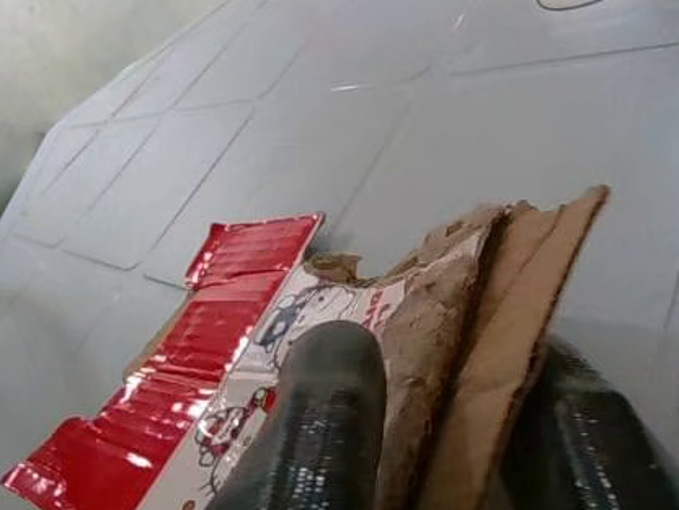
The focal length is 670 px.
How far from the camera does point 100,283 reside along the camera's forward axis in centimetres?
28.7

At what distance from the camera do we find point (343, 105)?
0.849ft

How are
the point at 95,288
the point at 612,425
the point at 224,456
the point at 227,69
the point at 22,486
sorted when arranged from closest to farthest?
the point at 612,425
the point at 224,456
the point at 22,486
the point at 95,288
the point at 227,69

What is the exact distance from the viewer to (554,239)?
0.353ft

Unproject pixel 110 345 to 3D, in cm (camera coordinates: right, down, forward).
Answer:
(-8.1, 3.3, 24.1)

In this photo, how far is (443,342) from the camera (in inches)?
3.91

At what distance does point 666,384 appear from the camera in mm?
101

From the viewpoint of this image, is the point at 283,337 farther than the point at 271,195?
No

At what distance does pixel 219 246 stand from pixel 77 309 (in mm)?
88

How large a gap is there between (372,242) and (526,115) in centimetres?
5.4

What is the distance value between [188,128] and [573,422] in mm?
320

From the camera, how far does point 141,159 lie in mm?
375

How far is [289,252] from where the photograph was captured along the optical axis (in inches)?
7.82

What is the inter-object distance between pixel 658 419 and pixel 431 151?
0.116 m

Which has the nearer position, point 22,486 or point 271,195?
point 22,486

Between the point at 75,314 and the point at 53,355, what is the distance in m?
0.021

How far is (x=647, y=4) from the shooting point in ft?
0.592

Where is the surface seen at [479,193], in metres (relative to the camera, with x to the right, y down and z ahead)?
(0.036, -0.015, 0.168)

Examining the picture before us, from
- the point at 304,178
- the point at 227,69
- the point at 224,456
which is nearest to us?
the point at 224,456

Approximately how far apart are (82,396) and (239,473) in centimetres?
17.8

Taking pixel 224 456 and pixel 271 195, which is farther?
pixel 271 195

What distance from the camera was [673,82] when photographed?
0.495 feet

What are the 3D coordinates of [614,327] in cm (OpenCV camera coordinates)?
(4.9, 1.3, 11.4)
